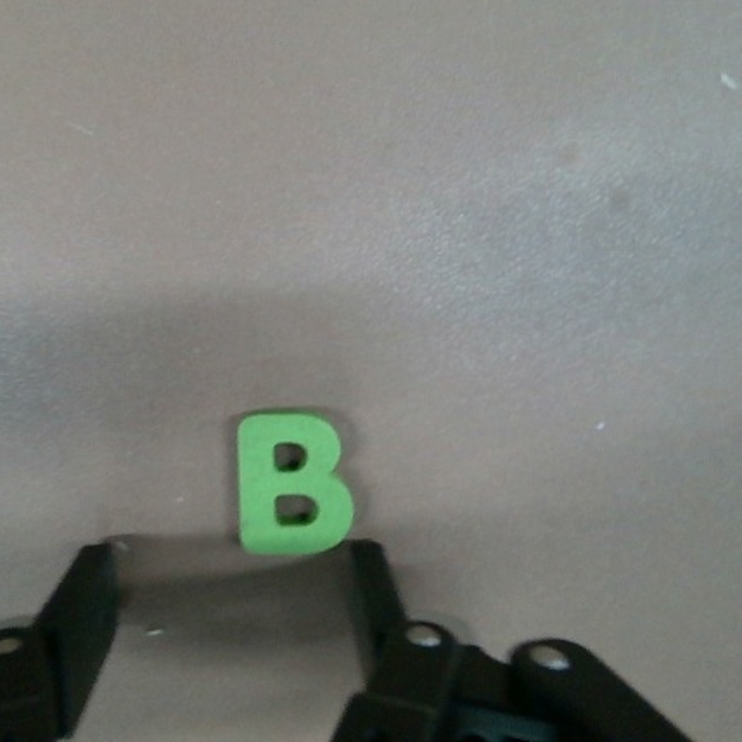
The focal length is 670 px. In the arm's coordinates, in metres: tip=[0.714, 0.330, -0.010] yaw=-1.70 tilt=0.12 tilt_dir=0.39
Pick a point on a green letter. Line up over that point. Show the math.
Green letter: at (274, 481)
Where the gripper would land: (231, 573)
Offset right in the picture: about 0.012 m
Offset up in the picture: about 0.027 m
Picture right, in the arm's axes = (cos(yaw), sin(yaw)) = (cos(-1.70), sin(-1.70)) = (-0.129, -0.992)
Picture up, in the arm's axes = (-sin(yaw), cos(yaw)) = (0.992, -0.129)
Move = offset right * picture right + offset up * picture up = 0.012 * (-0.129, -0.992) + 0.027 * (0.992, -0.129) = (0.025, -0.015) m
Target = tip + move = (0.714, 0.330) + (0.025, -0.015) = (0.739, 0.315) m
Distance to move = sqrt(0.025^2 + (-0.015)^2) = 0.029 m
Lined up before moving (within 0.02 m)? 0.029 >= 0.02, so no
